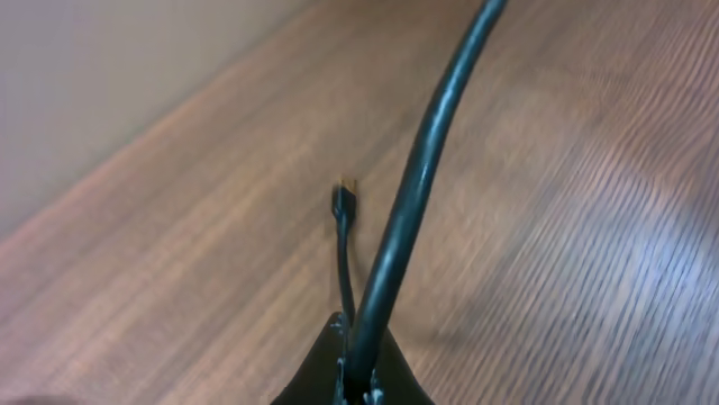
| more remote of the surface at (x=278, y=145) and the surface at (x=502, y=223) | the surface at (x=278, y=145) |
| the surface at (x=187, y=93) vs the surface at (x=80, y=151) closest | the surface at (x=80, y=151) |
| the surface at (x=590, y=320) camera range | 0.147m |
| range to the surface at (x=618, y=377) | 0.133m |
